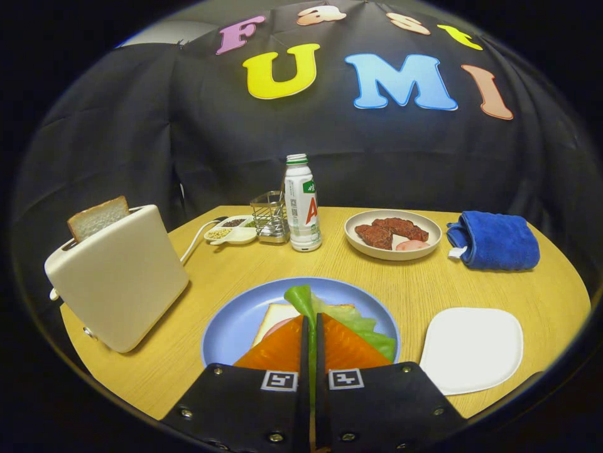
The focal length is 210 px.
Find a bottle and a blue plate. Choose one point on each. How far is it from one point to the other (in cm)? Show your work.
Bottle: at (300, 187), depth: about 36.2 cm
Blue plate: at (233, 326), depth: about 23.1 cm
Difference in the image plane: about 24.8 cm
Depth difference = 36.2 - 23.1 = 13.1 cm
Distance = sqrt(difference in the image plane^2 + depth difference^2) = sqrt(24.8^2 + 13.1^2) = 28.0 cm
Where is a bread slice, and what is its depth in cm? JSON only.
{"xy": [281, 312], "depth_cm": 20.7}
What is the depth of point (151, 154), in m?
0.693
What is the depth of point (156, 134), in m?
0.681
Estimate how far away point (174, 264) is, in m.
0.292
